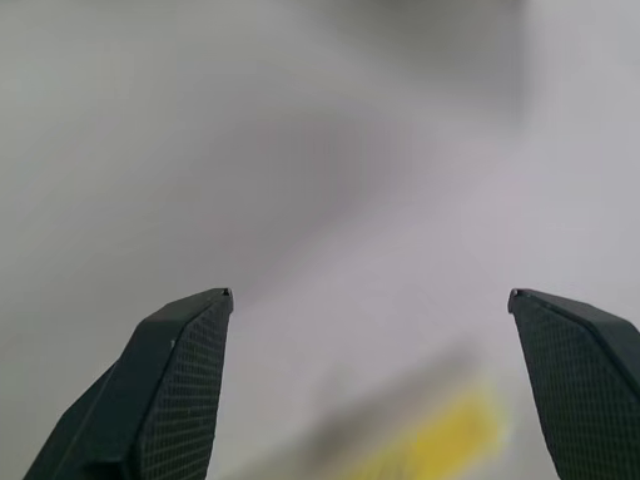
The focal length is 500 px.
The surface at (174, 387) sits 6.8 centimeters from the camera.
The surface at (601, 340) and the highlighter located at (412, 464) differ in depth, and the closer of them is the surface at (601, 340).
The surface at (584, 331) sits 7.3 centimeters from the camera.
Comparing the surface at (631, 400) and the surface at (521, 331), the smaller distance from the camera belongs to the surface at (631, 400).
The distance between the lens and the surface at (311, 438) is 15.0 centimeters.
